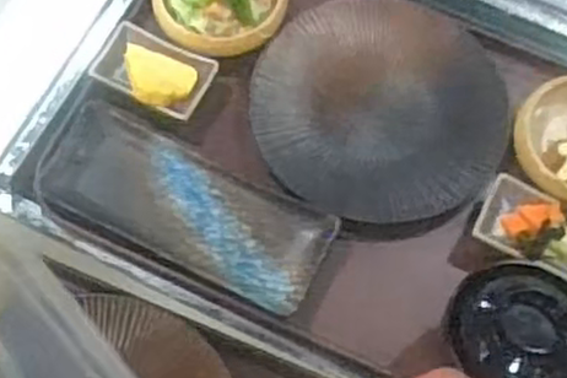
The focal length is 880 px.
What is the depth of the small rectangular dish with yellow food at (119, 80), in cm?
69.3
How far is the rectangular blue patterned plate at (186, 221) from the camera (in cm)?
65.8
